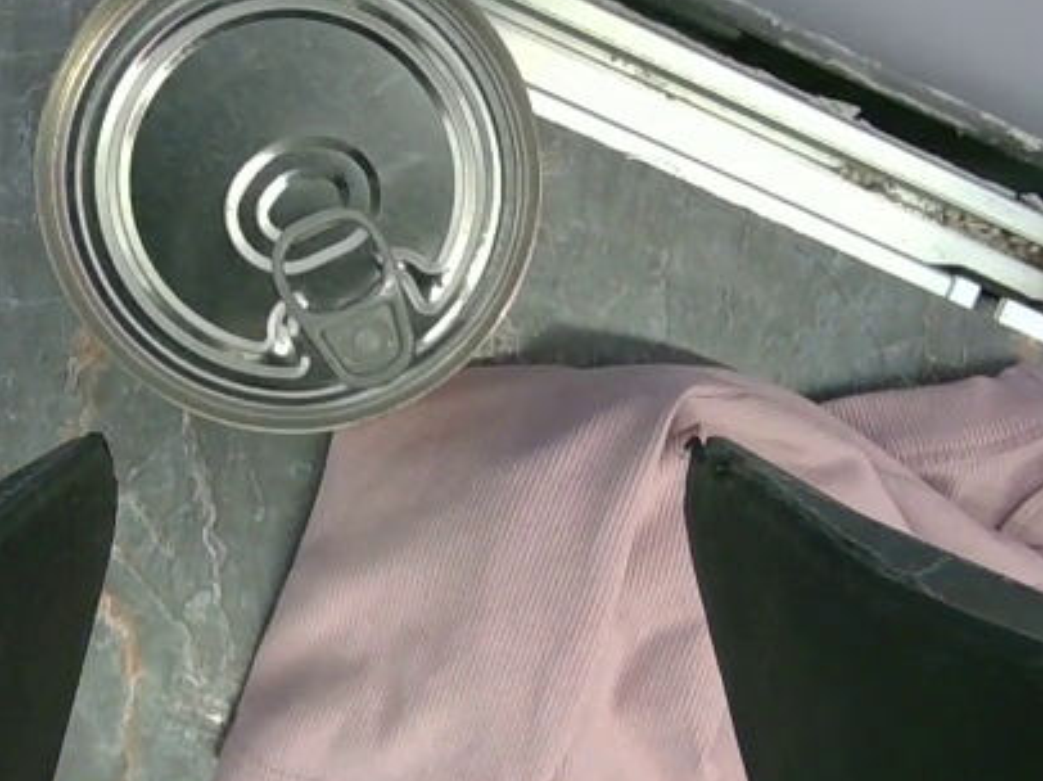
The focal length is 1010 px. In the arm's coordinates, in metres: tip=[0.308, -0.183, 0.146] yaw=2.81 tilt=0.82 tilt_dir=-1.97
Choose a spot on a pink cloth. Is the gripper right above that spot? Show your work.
Pink cloth: at (486, 705)
Spot straight below the gripper: (365, 384)
Error right in the image ≈ 0.028 m
Error up in the image ≈ -0.076 m
Image right, in the arm's axes = (cos(yaw), sin(yaw)) = (cos(2.81), sin(2.81)) = (-0.946, 0.326)
Image up, in the arm's axes = (-sin(yaw), cos(yaw)) = (-0.326, -0.946)
Move = error right × image right + error up × image up = 0.028 × (-0.946, 0.326) + (-0.076) × (-0.326, -0.946) = (-0.002, 0.081) m
Goal = tip + move = (0.308, -0.183) + (-0.002, 0.081) = (0.306, -0.102) m
Distance to move = √((-0.002)² + 0.081²) = 0.081 m
Lined up (within 0.02 m)? 0.081 ≥ 0.02, so no
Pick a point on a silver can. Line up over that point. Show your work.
Silver can: at (291, 152)
Spot straight below the gripper: (365, 384)
Error right in the image ≈ -0.015 m
Error up in the image ≈ 0.051 m
Image right, in the arm's axes = (cos(yaw), sin(yaw)) = (cos(2.81), sin(2.81)) = (-0.946, 0.326)
Image up, in the arm's axes = (-sin(yaw), cos(yaw)) = (-0.326, -0.946)
Move = error right × image right + error up × image up = -0.015 × (-0.946, 0.326) + 0.051 × (-0.326, -0.946) = (-0.002, -0.053) m
Goal = tip + move = (0.308, -0.183) + (-0.002, -0.053) = (0.306, -0.236) m
Distance to move = √((-0.002)² + (-0.053)²) = 0.053 m
Lined up before the move (within 0.02 m)? 0.053 ≥ 0.02, so no
